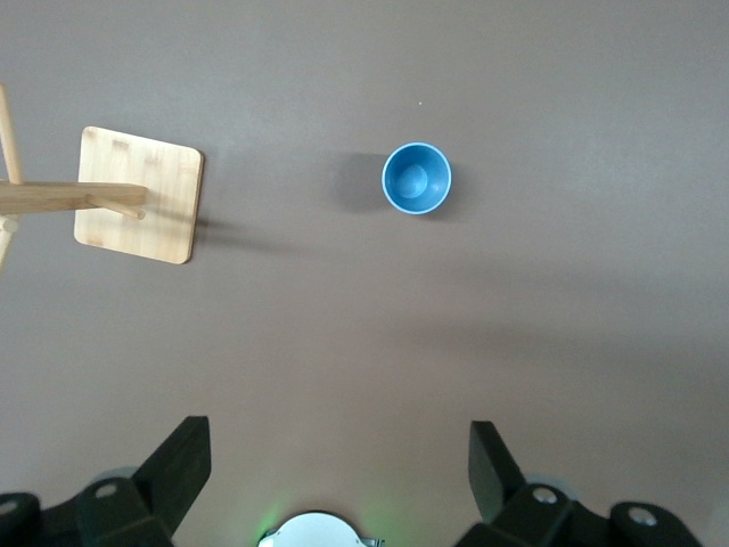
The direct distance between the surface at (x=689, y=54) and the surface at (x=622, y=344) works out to forty centimetres.
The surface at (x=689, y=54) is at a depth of fifty-seven centimetres.
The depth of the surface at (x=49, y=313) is sixty-four centimetres.
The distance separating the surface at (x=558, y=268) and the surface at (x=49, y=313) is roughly seventy-four centimetres.
